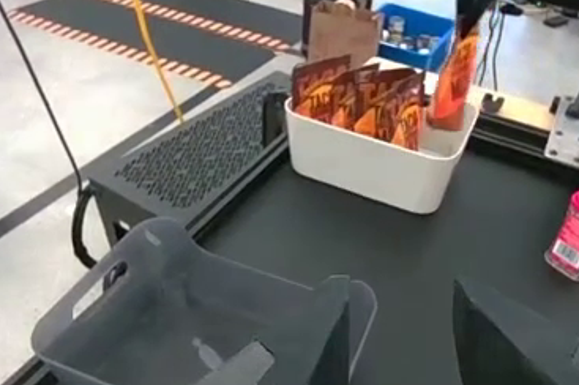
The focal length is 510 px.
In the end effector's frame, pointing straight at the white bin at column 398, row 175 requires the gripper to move down.
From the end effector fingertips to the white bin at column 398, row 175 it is 43 cm.
